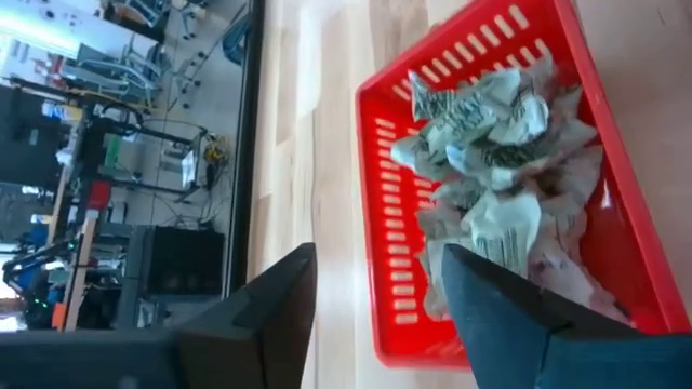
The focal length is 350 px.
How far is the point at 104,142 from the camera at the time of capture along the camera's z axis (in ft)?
10.617

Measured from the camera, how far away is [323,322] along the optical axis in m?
0.278

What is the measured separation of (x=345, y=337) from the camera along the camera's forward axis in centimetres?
25.7

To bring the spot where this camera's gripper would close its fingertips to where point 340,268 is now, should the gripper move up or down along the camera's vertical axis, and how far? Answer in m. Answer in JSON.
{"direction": "down", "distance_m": 0.036}

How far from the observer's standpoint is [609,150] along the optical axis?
4.17 inches

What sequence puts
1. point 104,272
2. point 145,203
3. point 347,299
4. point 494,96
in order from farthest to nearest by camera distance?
point 145,203 → point 104,272 → point 347,299 → point 494,96

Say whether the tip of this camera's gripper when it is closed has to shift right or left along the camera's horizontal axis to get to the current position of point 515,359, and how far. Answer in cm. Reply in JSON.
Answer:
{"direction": "right", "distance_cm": 2.3}

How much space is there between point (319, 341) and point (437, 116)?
7.82 inches

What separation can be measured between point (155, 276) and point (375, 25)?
8.544 feet

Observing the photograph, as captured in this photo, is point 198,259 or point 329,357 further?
point 198,259

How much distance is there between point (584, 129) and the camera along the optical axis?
14.7 centimetres

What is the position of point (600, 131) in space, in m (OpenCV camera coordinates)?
(0.079, -0.021, 0.109)

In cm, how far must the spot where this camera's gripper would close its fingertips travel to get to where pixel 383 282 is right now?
6.8

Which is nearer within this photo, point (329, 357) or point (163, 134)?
point (329, 357)

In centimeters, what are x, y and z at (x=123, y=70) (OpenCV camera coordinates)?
(-277.9, -157.7, 428.4)

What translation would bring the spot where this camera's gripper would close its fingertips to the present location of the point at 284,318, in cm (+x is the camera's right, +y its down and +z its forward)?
(-2.3, 0.5, -3.9)

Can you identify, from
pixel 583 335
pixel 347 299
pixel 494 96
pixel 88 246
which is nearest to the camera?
pixel 583 335

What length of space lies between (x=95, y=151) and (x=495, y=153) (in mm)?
3797

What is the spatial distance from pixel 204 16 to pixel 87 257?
314.3 cm

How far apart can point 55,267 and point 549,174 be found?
356.1 centimetres

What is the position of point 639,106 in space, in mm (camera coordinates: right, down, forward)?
(125, -39, 149)

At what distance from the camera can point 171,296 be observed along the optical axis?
2437 millimetres

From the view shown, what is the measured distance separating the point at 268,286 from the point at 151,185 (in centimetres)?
417.4

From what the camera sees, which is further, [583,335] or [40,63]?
[40,63]

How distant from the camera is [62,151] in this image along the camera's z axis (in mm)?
2747

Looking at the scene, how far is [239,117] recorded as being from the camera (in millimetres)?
461

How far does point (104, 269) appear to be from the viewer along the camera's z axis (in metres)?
3.215
